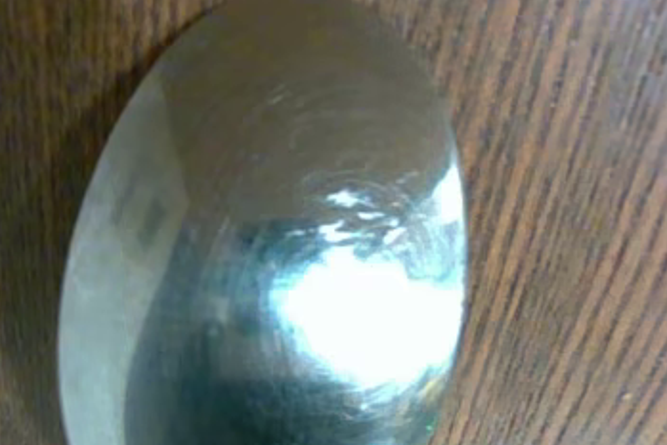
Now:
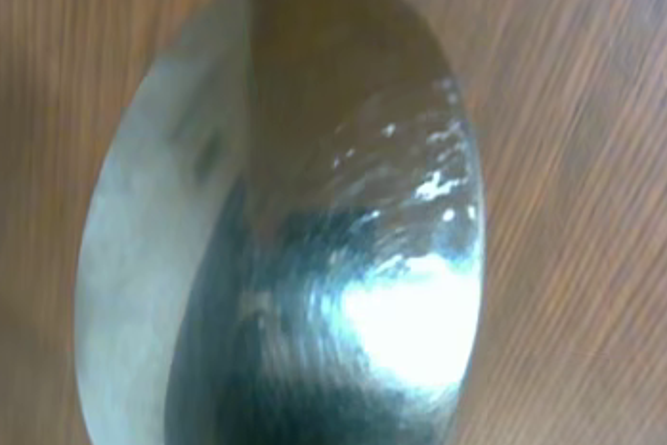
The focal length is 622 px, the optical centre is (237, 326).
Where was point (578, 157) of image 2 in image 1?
[524, 361]
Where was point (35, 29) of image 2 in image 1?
out of view
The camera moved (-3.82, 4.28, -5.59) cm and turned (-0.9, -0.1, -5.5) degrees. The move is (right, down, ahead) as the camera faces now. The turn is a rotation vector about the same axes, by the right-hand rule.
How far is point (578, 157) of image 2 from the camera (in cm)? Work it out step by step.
In image 1: (524, 361)
Lens distortion: small
Without the rotation = (524, 361) rotated by (0.9, 0.1, 5.5) degrees = (521, 379)
Parallax in y = 379 − 157 = 222 px
Pixels from centre = 379 − 326 = 53 px
Depth = (focal length × move down − pixels from centre × move ahead) ÷ parallax = (622 × 4.28 − 53 × (-5.59)) ÷ 222 = (2662.16 − (-296.27)) ÷ 222 = 2958.43 ÷ 222 = 13.3 cm
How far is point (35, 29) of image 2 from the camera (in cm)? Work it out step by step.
In image 1: out of view, so can't triangulate
Estimated depth ≈ 13.9 cm
